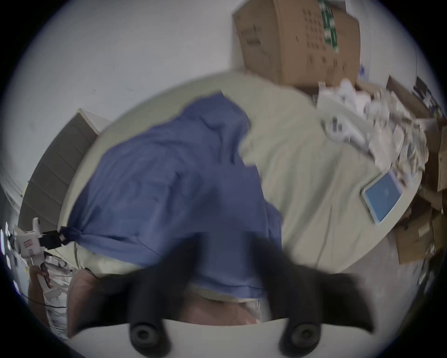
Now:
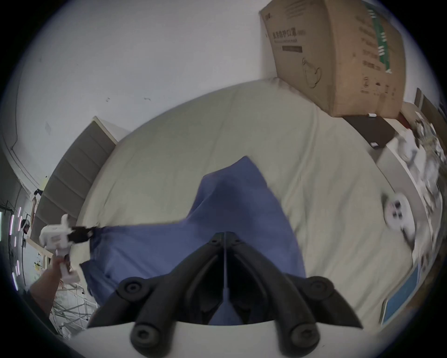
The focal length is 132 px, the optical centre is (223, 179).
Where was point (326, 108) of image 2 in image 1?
[277, 82]
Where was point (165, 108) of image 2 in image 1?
[145, 97]
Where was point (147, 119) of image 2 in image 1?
[128, 108]
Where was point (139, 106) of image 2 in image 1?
[121, 96]
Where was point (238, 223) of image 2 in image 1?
[201, 140]
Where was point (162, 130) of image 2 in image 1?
[144, 111]
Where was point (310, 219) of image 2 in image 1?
[254, 132]
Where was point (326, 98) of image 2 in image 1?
[276, 74]
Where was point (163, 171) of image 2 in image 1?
[146, 131]
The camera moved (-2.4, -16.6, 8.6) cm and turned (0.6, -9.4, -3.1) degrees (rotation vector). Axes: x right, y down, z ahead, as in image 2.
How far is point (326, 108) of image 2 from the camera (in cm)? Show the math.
Match in image 1: (277, 82)
Lens distortion: too large to triangulate
Estimated depth ≈ 32.0 cm
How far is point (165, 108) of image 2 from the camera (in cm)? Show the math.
Match in image 1: (145, 97)
Lens distortion: too large to triangulate
Estimated depth ≈ 85.5 cm
